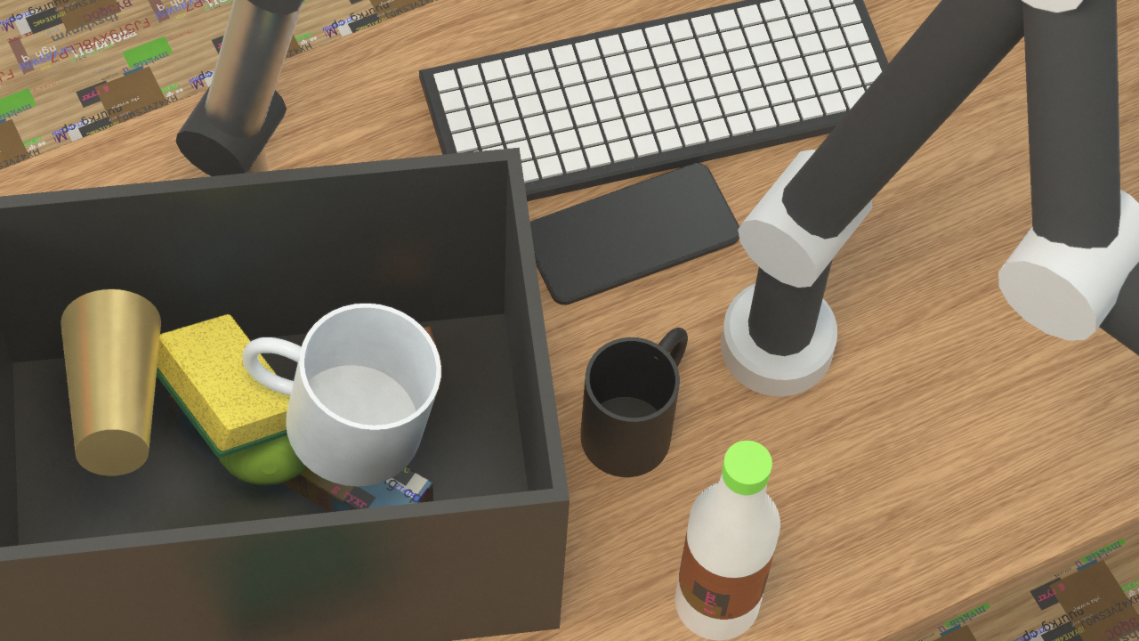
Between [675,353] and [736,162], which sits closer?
[675,353]

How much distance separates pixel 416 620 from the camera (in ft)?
5.697

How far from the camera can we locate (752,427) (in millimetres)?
1863

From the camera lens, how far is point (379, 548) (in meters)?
1.619

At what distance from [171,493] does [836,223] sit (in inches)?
20.37

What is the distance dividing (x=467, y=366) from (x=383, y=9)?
1.088m

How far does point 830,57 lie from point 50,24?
117.4 cm

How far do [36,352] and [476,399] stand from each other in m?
0.322

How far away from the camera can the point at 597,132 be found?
1.958m

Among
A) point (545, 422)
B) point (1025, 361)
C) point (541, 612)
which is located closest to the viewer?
point (545, 422)

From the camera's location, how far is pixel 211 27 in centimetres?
286.6

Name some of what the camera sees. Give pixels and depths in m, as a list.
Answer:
- keyboard [659, 91]: 1.978 m
- phone [632, 233]: 1.927 m

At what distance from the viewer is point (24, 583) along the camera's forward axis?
1.594m

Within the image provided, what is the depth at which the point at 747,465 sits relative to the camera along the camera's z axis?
62.74 inches

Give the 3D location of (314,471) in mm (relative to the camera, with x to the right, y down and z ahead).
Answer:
(-167, 99, 1675)

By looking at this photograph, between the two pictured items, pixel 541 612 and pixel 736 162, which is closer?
pixel 541 612

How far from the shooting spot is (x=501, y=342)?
1.886 metres

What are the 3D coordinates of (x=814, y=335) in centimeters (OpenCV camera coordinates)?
(17.9, 1.1, 186.1)
